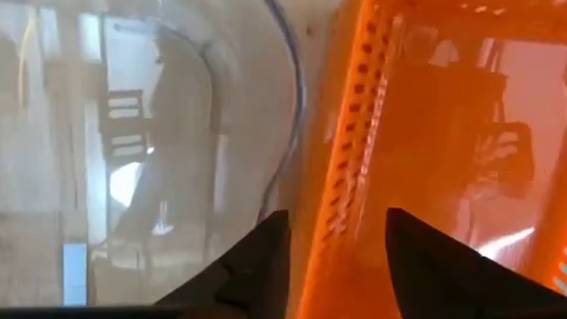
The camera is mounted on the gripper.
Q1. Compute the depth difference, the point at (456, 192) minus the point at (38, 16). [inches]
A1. 1.3 inches

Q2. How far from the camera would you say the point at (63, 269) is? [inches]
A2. 7.1 inches

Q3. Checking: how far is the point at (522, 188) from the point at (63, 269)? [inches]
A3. 8.7 inches

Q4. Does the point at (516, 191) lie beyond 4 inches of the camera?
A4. yes

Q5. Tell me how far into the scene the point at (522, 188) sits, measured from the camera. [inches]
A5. 7.2 inches

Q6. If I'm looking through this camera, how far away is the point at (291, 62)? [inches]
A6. 6.8 inches

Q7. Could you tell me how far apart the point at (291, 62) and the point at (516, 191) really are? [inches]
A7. 5.0 inches

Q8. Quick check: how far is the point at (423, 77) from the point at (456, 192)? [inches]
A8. 2.3 inches

